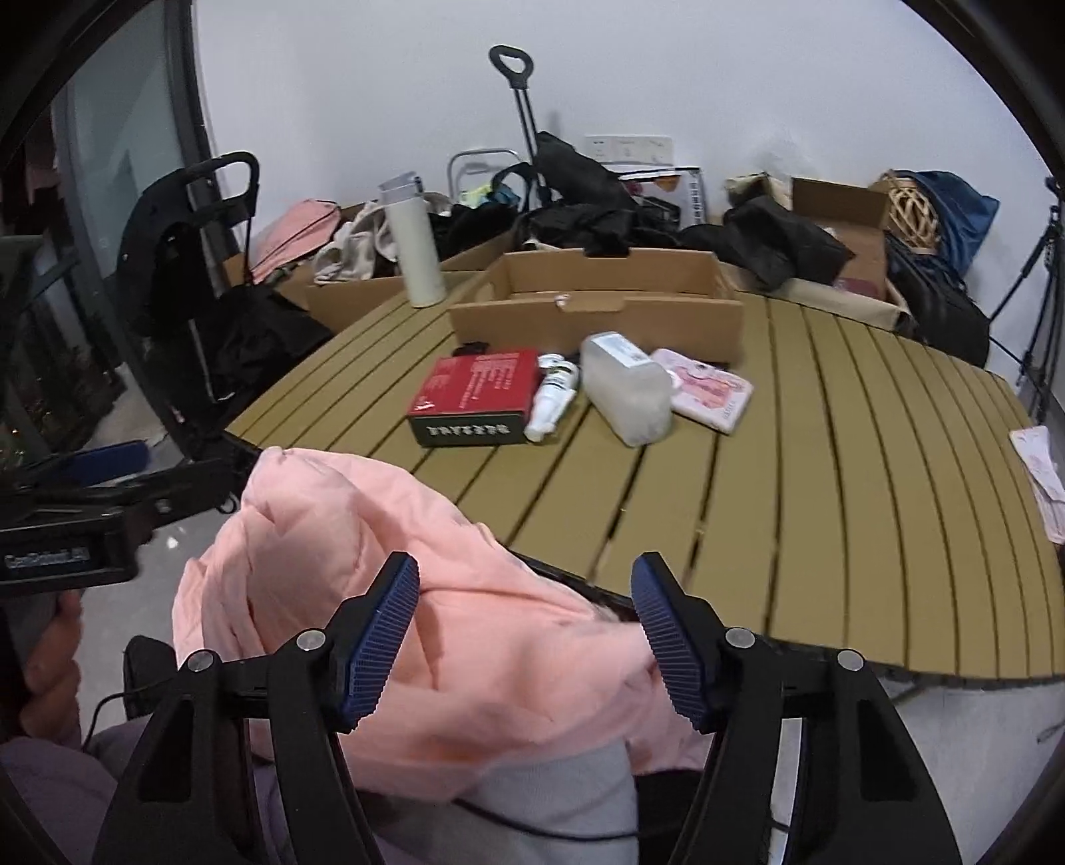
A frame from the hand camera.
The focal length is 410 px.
Do you think the red box located at (474, 398) is narrow enough for the gripper fingers if they open to 20 cm? Reply YES or NO.
Answer: YES
Hey, how would you shift the red box located at (474, 398) so it ends up where the cardboard box located at (519, 317) is? Use the camera's left/right, up/down and forward/back. Measure in cm. A rough figure will do.
Answer: Right: 4 cm, up: 9 cm, forward: 7 cm
